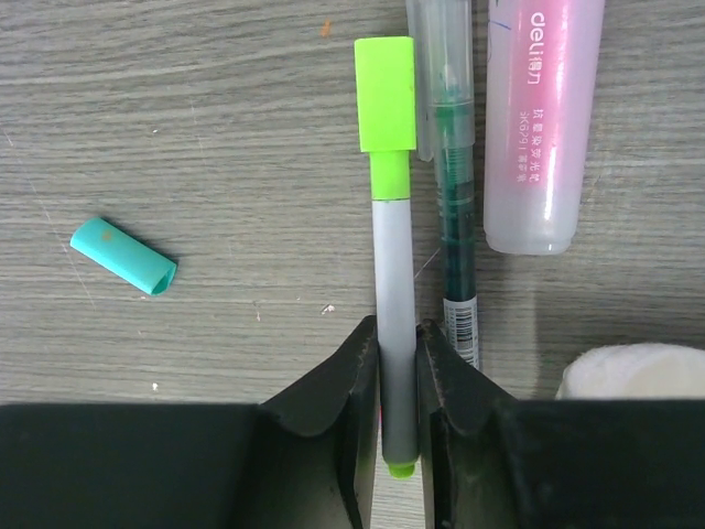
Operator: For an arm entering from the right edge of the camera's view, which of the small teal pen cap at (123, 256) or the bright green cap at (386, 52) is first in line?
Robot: the bright green cap
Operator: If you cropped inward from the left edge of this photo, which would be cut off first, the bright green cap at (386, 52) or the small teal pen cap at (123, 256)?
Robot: the small teal pen cap
